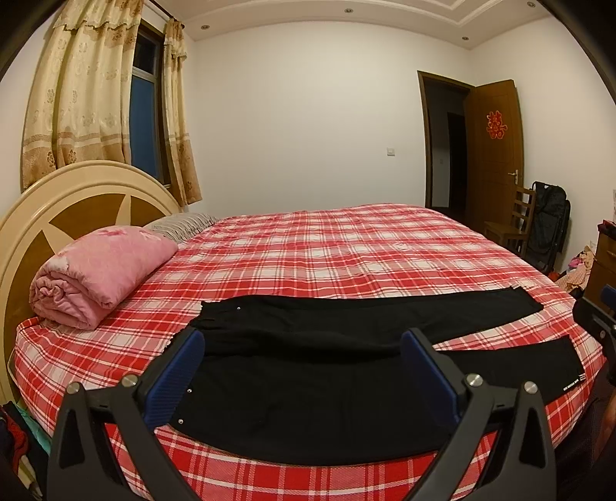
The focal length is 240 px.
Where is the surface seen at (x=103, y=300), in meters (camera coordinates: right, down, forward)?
(-0.486, 0.088, 0.425)

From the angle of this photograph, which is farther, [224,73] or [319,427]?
[224,73]

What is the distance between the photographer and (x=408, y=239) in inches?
33.46

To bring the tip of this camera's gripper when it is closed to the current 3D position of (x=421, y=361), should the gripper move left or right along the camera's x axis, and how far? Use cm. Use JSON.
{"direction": "right", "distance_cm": 5.3}

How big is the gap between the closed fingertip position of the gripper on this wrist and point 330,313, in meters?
0.36

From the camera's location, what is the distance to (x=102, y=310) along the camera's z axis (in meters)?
0.45

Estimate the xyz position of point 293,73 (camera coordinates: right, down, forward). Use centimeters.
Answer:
(-7.4, -179.7, 169.8)

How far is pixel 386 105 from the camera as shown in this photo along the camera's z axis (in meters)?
1.83

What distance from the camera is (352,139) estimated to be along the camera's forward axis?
1978mm

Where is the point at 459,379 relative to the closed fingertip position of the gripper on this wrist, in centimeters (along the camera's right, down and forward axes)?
(5.9, 0.8, -6.5)

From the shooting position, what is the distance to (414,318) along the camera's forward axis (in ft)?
1.41

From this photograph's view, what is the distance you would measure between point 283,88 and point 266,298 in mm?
2108

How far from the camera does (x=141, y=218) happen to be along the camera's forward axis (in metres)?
1.16

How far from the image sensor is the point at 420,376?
8.7 cm

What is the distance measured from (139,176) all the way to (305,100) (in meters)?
1.59

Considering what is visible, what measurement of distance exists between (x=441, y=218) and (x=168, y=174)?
5.925 feet

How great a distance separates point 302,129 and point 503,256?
1915 mm

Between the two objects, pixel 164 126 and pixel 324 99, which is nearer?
pixel 164 126

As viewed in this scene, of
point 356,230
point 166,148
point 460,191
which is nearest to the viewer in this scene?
point 356,230

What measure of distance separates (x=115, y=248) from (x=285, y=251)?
0.58 metres

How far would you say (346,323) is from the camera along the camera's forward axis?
44.5 cm

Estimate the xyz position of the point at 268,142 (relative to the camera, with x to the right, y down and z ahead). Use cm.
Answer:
(-29.9, -112.0, 196.4)

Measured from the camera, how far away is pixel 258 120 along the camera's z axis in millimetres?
1875

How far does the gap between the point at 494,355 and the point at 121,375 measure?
0.68m

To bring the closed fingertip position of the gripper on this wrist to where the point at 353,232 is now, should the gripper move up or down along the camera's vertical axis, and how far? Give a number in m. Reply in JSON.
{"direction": "up", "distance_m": 0.170}

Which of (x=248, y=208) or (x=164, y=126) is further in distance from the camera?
(x=248, y=208)

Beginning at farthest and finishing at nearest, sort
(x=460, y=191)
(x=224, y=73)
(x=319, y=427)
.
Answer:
(x=460, y=191) > (x=224, y=73) > (x=319, y=427)
